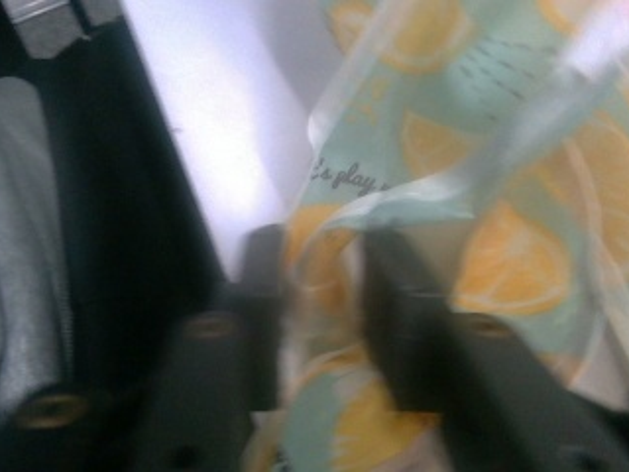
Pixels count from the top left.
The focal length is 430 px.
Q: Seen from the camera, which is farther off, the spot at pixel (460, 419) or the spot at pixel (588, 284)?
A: the spot at pixel (588, 284)
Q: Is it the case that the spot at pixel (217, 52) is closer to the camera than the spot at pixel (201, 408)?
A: no
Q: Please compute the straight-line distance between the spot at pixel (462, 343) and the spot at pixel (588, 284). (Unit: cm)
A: 11.6 centimetres
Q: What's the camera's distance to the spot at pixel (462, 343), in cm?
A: 6.7 centimetres
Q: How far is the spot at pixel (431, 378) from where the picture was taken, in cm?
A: 7.7 centimetres
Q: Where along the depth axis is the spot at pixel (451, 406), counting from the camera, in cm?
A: 6.9 centimetres
